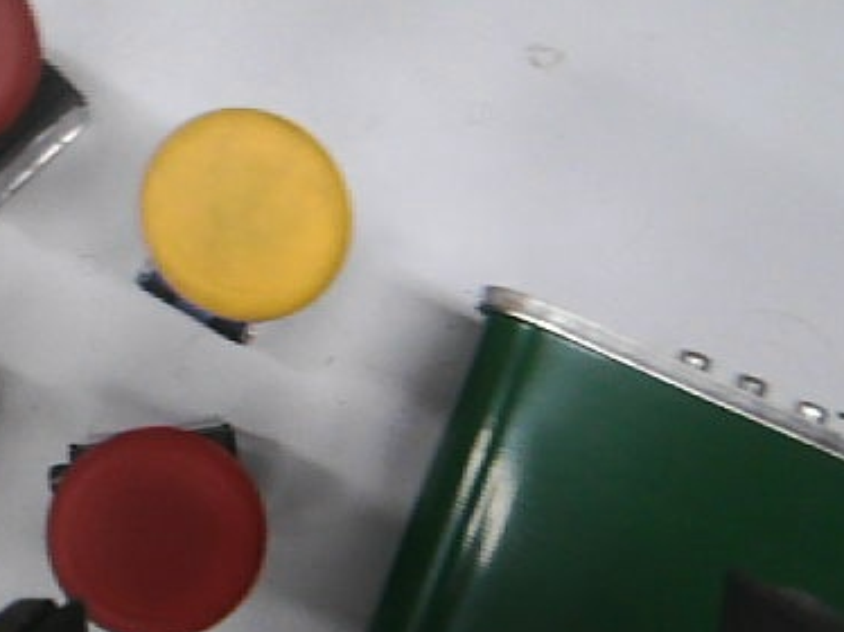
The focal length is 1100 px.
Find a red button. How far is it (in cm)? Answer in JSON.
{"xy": [159, 518], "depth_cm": 19.6}
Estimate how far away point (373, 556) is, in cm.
27.8
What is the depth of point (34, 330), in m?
0.261
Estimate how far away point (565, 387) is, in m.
0.215
